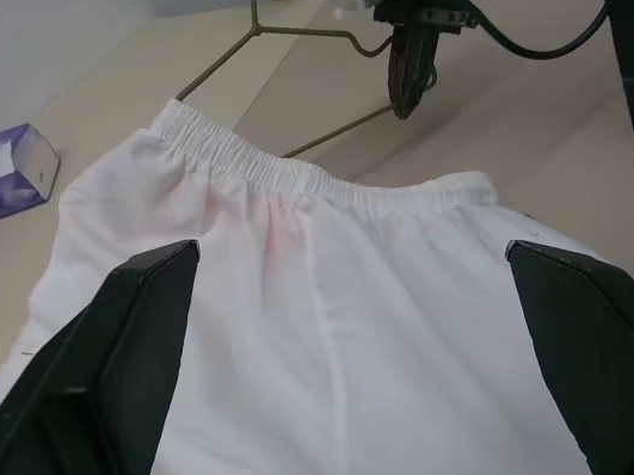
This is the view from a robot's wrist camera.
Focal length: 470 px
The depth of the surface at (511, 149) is 38 centimetres.
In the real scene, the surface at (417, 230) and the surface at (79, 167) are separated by 43 centimetres, point to point.
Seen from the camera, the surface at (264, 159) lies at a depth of 33 centimetres.
